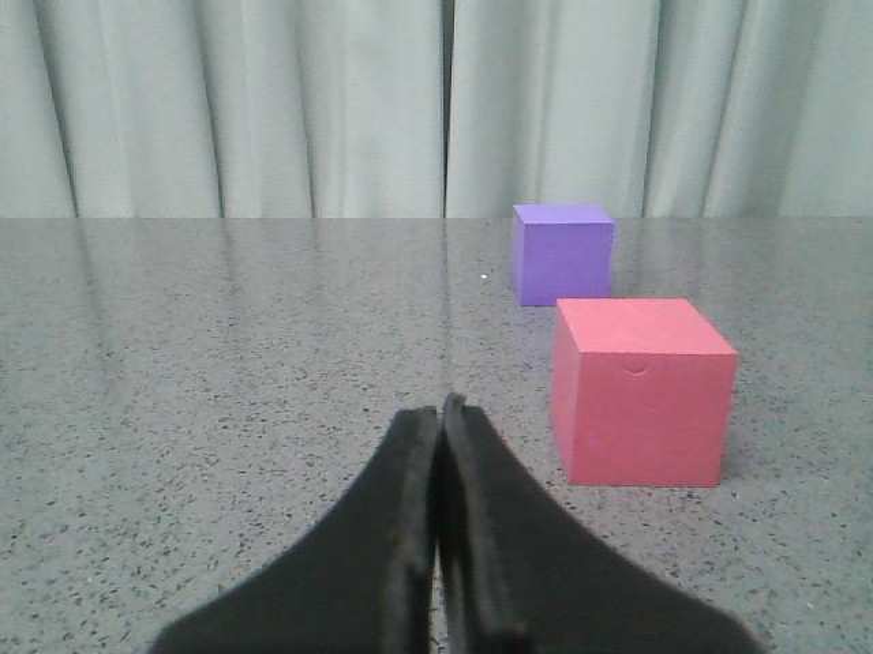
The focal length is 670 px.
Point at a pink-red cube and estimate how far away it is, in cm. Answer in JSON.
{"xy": [644, 368], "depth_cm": 25.2}
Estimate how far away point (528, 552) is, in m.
0.072
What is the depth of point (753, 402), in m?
0.335
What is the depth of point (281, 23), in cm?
65.3
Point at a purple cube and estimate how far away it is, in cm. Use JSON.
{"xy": [562, 241], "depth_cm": 44.9}
